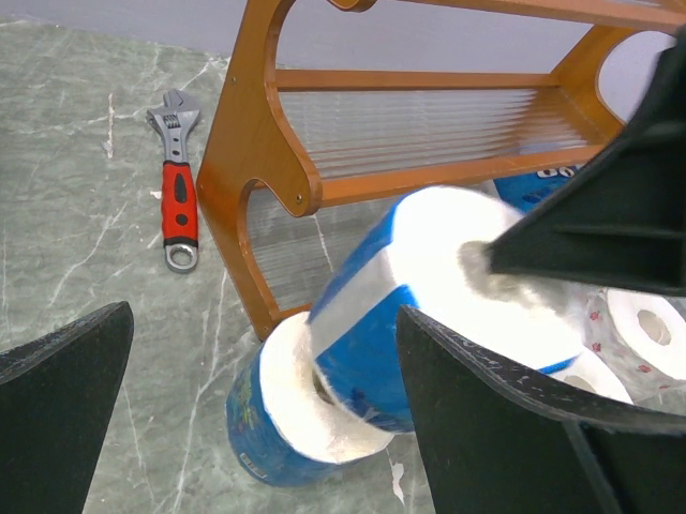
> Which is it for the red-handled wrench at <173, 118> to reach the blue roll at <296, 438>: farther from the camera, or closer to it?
Closer.
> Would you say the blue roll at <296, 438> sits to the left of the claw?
No.
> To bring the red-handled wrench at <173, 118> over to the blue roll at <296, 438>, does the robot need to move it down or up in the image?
Down.
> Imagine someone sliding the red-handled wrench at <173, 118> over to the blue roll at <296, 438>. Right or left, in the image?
Right.
